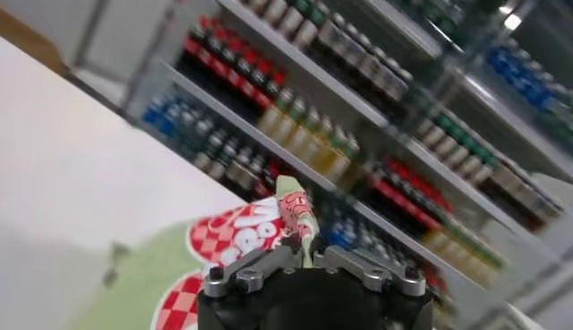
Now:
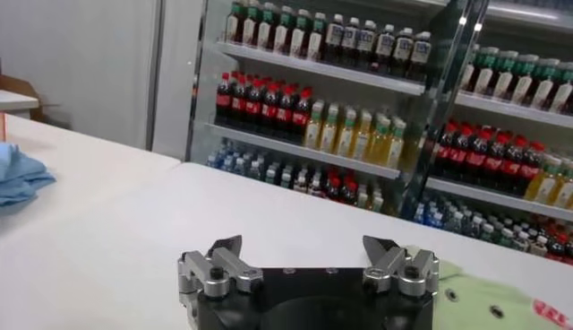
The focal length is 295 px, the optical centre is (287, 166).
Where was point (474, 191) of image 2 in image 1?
[387, 225]
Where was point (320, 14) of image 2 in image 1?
[324, 7]
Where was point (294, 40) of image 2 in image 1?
[287, 19]
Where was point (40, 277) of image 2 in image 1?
out of view
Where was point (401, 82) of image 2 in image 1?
[369, 108]
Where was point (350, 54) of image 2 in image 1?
[335, 59]
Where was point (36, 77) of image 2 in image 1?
out of view
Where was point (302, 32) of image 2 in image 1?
[299, 16]
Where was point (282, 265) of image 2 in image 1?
hidden
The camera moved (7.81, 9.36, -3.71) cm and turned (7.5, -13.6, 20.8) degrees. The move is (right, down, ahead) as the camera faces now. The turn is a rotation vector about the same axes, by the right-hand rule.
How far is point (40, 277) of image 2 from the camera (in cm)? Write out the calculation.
In image 1: out of view, so can't triangulate
Depth by eye ≈ 30.3 cm
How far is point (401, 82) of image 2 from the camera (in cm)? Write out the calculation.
In image 1: (369, 108)
Lens distortion: small
Corrected for the turn = (369, 108) rotated by (-7.5, 13.6, -20.8) degrees = (425, 103)
Parallax in x = 425 - 401 = 24 px
Pixels from centre = 425 - 287 = 138 px
Depth = (focal length · move right - pixels from centre · move ahead) / parallax = (295 · 7.81 - 138 · (-3.71)) / 24 = (2303.95 - (-511.98)) / 24 = 2815.93 / 24 = 117.3 cm
